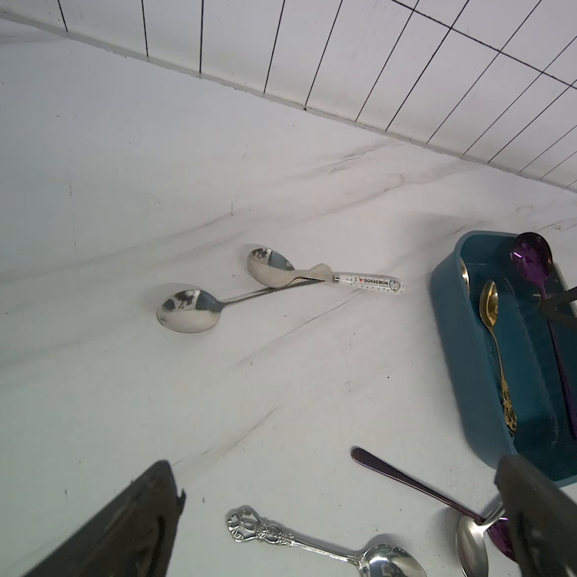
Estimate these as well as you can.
[request] Is the white-handled spoon located at (367, 284) or the purple spoon located at (532, 254) located farther from the gripper's fingertips?
[reply] purple spoon
[request] Horizontal direction for moving the round silver spoon located at (188, 309) to the white-handled spoon located at (367, 284)? (left/right)
[reply] right
[request] Say the robot moves its gripper 11 cm forward in the direction it's pointing. Would the fingertips end up short of where they'd be level with the round silver spoon located at (188, 309)? Yes or no?
[reply] yes
